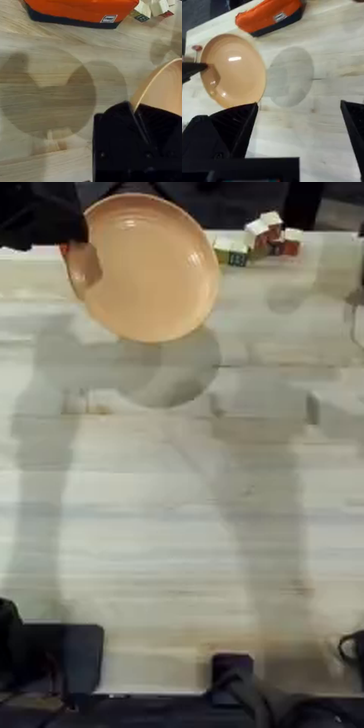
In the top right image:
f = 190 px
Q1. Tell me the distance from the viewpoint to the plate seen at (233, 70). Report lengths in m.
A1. 0.435m.

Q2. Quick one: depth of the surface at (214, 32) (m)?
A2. 0.863m.

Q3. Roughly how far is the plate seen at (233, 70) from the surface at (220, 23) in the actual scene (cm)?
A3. 49.1cm.

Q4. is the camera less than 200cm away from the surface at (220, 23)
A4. Yes.

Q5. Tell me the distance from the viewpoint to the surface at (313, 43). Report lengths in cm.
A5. 49.7cm.

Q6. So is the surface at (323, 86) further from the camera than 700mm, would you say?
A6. No.

